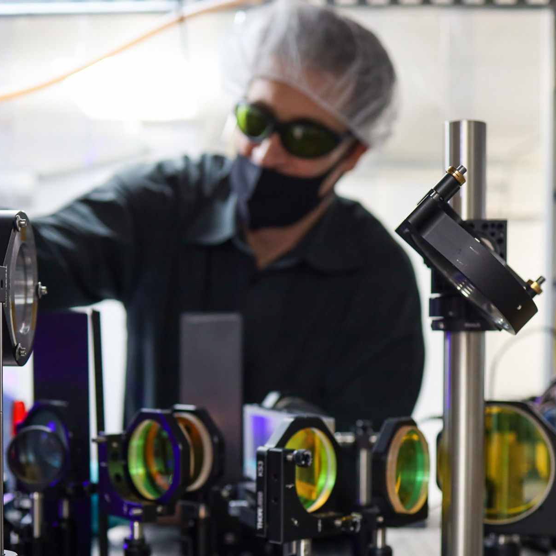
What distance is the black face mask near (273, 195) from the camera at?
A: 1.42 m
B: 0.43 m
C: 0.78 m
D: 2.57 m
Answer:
A
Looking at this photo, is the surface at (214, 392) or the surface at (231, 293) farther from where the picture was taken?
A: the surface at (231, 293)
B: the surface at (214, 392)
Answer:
A
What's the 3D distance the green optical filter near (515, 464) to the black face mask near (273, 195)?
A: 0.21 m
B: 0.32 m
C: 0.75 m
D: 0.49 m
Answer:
D
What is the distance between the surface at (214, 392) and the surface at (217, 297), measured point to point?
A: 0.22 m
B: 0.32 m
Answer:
B
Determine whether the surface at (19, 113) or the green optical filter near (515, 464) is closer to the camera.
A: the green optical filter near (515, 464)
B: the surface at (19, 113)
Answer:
A
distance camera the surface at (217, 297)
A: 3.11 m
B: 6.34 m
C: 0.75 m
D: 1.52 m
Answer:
D
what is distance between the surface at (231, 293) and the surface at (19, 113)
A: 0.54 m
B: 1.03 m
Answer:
A
